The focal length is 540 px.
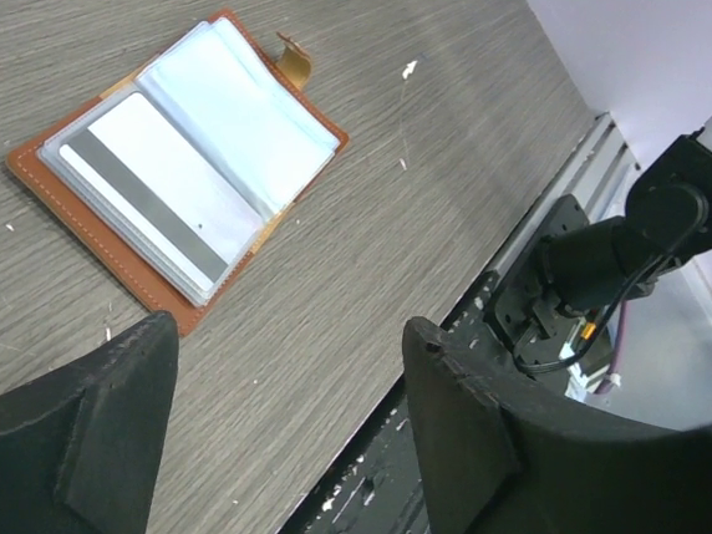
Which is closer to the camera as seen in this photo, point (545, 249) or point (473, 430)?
point (473, 430)

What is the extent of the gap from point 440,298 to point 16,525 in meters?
0.31

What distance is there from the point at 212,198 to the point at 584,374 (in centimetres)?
33.6

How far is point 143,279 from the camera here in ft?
0.72

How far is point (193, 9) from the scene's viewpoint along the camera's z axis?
29.0 cm

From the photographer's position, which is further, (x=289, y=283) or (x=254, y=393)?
(x=289, y=283)

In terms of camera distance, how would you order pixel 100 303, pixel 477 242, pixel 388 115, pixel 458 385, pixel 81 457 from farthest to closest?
pixel 477 242, pixel 388 115, pixel 100 303, pixel 458 385, pixel 81 457

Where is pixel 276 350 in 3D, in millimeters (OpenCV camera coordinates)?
(-40, 41, 264)

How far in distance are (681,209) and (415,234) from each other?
0.528 feet

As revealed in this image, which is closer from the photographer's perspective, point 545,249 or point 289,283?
point 289,283

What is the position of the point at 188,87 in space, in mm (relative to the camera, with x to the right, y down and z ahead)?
(-83, -89, 258)

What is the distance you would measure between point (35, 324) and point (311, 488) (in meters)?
0.14

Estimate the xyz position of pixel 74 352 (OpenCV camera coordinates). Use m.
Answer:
(-0.111, 0.034, 0.200)

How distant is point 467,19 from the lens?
1.651ft

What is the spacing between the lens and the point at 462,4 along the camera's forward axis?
50.7cm

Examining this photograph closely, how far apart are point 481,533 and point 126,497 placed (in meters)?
0.07

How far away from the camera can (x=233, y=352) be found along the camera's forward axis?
0.812 feet

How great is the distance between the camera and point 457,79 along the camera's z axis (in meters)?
0.46

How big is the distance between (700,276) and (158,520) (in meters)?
0.70

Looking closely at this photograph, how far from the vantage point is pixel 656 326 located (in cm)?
57.2

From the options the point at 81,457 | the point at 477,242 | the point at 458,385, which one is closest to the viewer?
the point at 81,457

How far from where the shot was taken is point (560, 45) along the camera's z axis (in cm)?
64.1

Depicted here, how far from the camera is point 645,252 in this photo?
1.227ft
